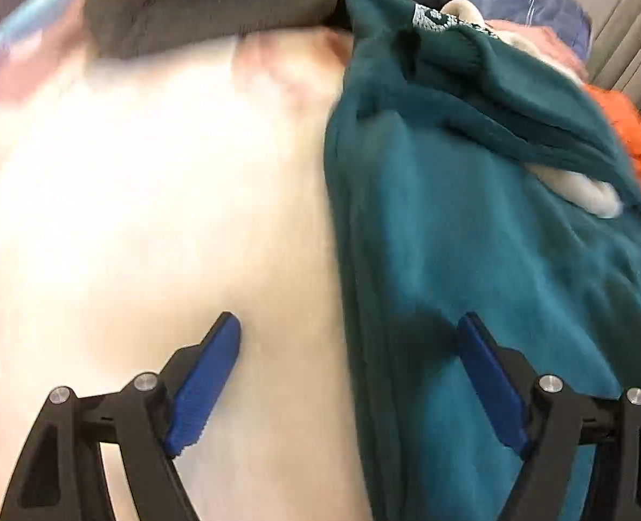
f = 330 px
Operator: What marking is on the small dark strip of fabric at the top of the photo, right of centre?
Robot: A white pattern on black
Operator: Is the separation between the large teal fleece garment located at (498, 241) and the camera under 2 in? Write 1 for yes and 0 for no.
Robot: 0
Operator: Can you tell how far the point at (215, 232) is from the camera?
Robot: 5.6 in
Operator: Is the point located at (131, 209) more than 2.5 in from where the picture was taken? Write 1 for yes and 0 for no.
Robot: 1
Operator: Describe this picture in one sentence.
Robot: Two black gripper fingers with blue pads are held over a pile of soft fabrics, with a cream one on the left and a teal one on the right.
Operator: Which one's further back, the point at (90, 357) or the point at (119, 136)?
Robot: the point at (119, 136)
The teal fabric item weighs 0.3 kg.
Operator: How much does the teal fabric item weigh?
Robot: 0.3 kg
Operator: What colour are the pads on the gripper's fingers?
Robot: The pads are blue.
